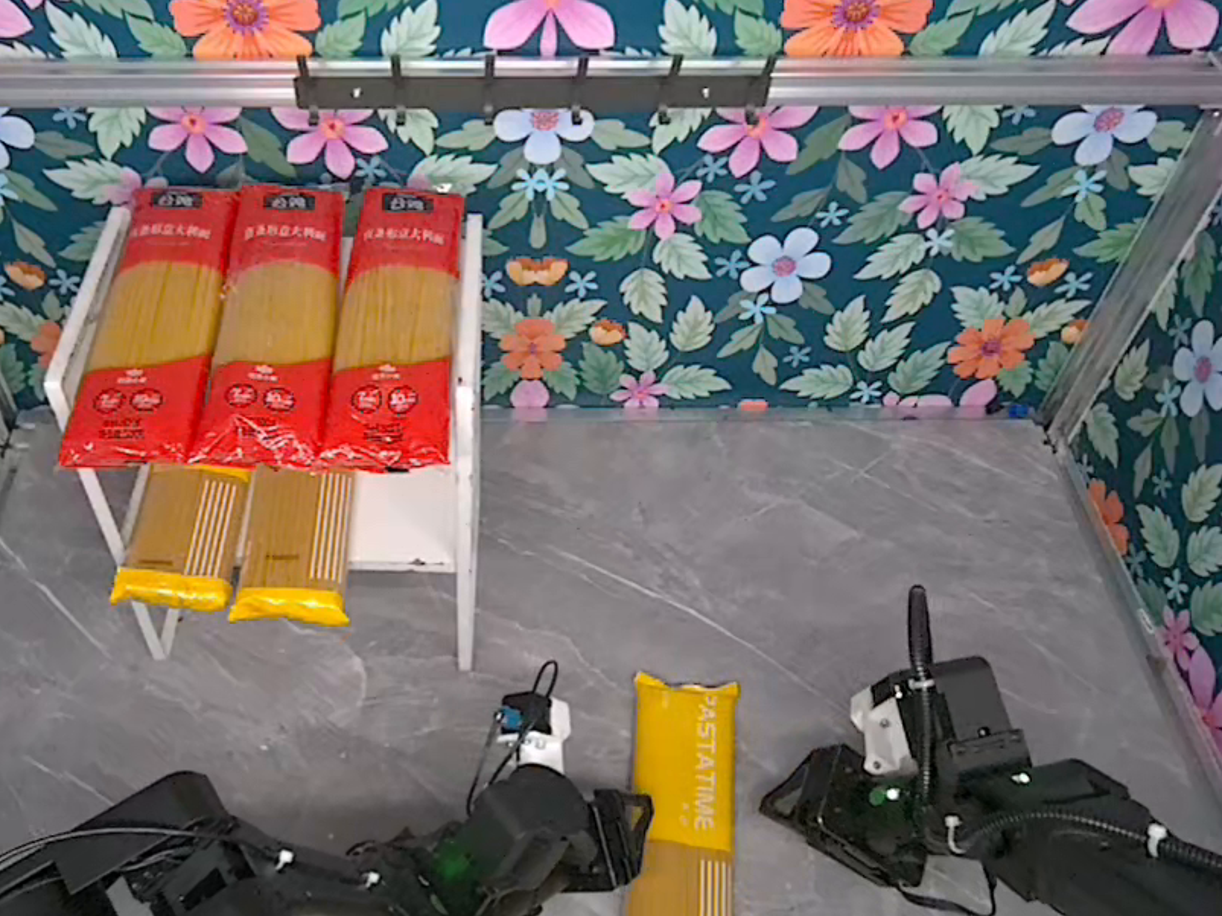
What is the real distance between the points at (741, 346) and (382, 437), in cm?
60.0
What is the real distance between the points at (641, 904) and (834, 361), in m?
0.646
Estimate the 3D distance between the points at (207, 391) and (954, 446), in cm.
83.2
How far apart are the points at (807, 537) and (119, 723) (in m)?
0.689
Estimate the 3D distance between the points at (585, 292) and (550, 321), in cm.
5.1
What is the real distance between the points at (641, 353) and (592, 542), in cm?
22.7
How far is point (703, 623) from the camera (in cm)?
106.4
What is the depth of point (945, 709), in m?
0.711
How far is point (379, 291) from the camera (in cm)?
81.6
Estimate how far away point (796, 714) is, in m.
1.004
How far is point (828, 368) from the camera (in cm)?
123.0
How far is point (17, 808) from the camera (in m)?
0.953
